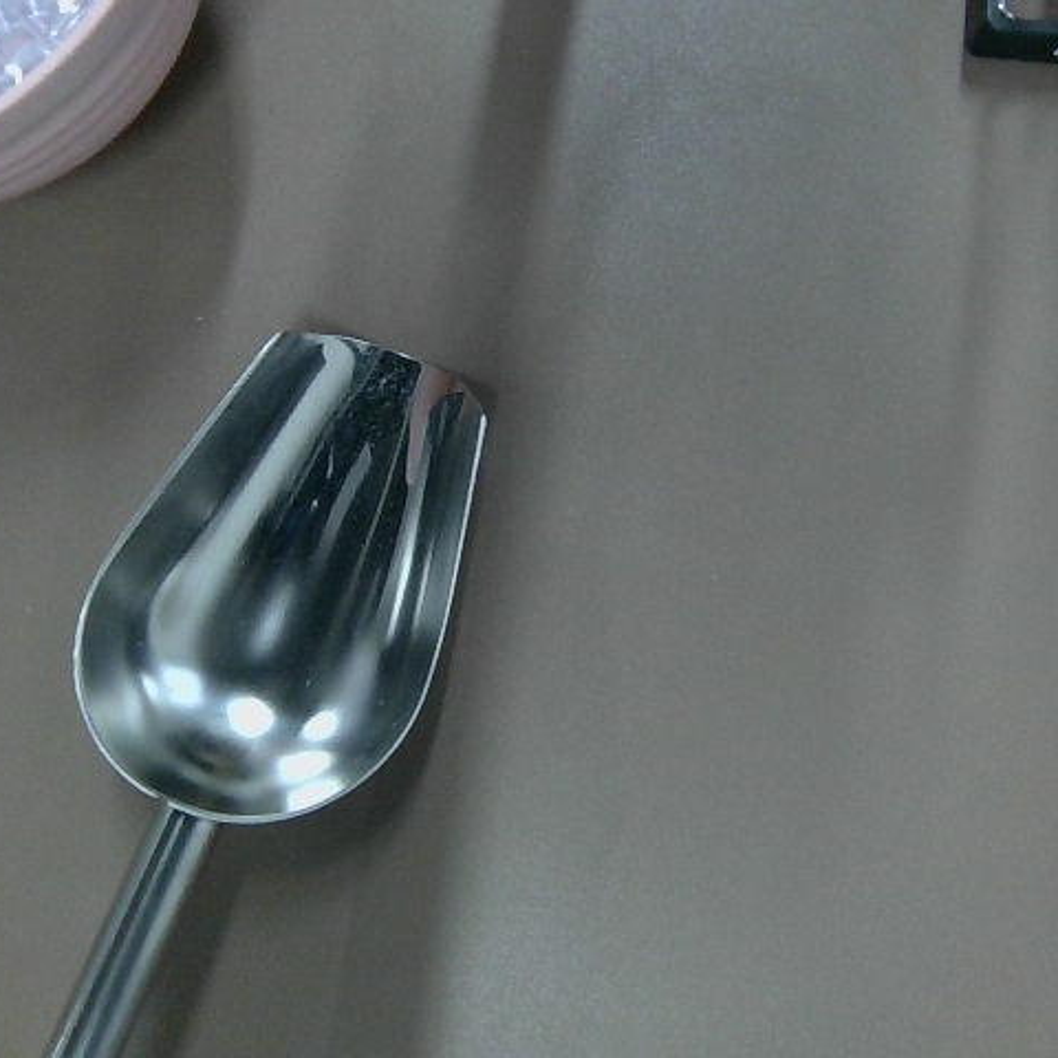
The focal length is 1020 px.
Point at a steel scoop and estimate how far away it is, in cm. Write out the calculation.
Location: (283, 598)
Opposite edges: (88, 595), (352, 790)
Size in the image = √((352 - 88)² + (790 - 595)²) = 328 px
True size ≈ 9.1 cm
Depth = focal length × true size / size in the image = 1020 × 9.1 / 328 = 28.3 cm
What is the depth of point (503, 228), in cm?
32.7
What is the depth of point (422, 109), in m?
0.330
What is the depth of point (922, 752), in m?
0.318
